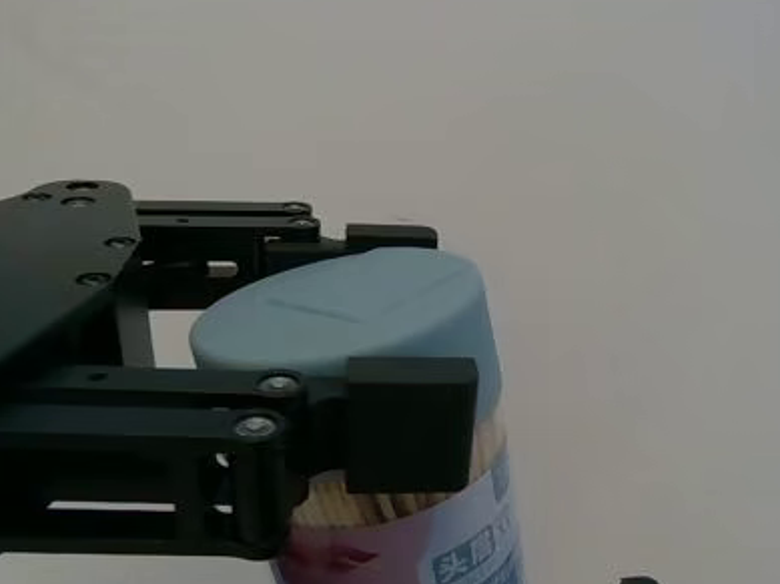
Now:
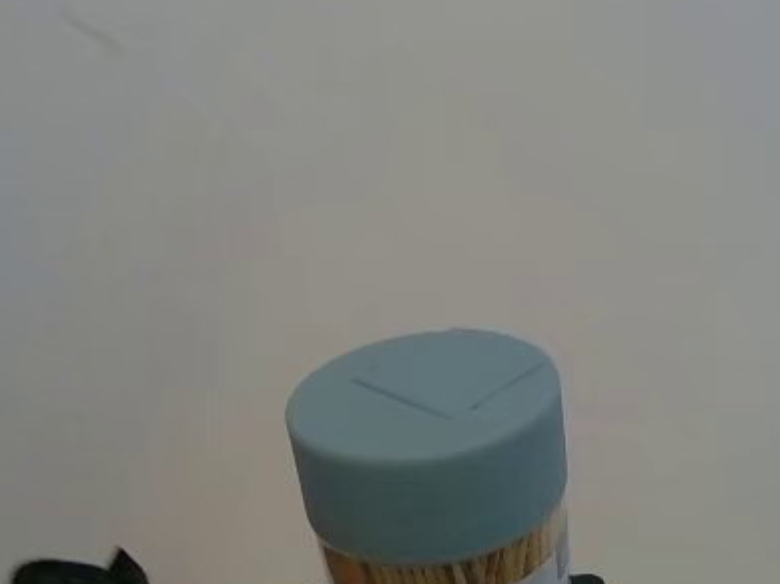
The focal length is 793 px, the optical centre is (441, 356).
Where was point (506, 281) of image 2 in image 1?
out of view
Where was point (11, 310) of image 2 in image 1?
hidden
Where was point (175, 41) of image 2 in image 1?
[504, 280]
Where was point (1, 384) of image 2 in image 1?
hidden
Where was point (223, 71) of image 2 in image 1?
[546, 305]
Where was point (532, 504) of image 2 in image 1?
on the gripper
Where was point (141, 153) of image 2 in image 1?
hidden
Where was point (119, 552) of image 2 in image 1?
out of view
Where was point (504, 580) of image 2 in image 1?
on the gripper
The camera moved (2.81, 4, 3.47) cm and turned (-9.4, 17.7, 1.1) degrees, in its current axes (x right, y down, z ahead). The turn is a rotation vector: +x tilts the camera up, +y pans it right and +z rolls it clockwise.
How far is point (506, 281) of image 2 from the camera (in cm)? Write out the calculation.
In image 1: out of view, so can't triangulate
Estimated depth: about 36.8 cm
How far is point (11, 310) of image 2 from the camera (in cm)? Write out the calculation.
In image 1: hidden, so can't triangulate
Estimated depth: about 39.4 cm
